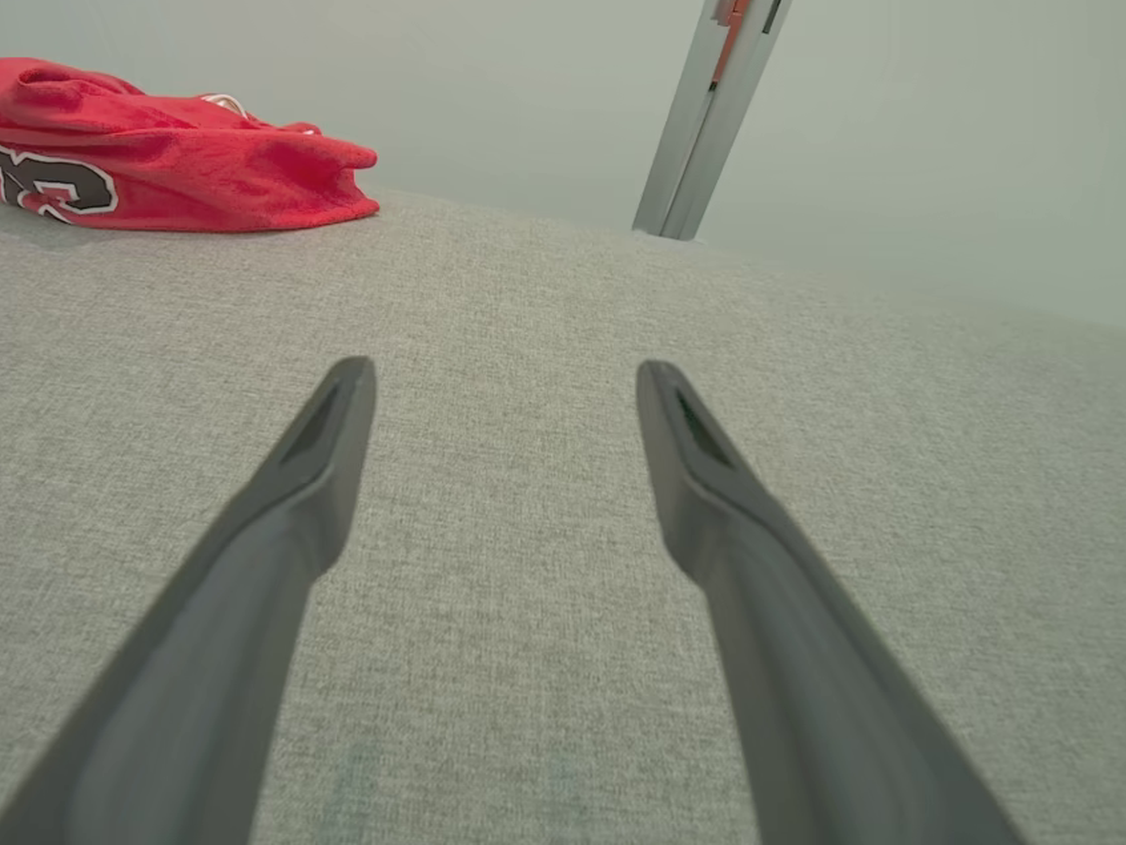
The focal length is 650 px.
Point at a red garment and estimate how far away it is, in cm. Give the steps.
Location: (116, 157)
Edges: (136, 228), (167, 97)
Span in the image = √((167 - 136)² + (228 - 97)²) = 135 px
Actual span ≈ 6.5 cm
Depth = focal length · actual span / span in the image = 650 · 6.5 / 135 = 31.3 cm
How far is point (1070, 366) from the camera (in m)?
0.373
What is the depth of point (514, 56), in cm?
63.9
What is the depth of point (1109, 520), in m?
0.256
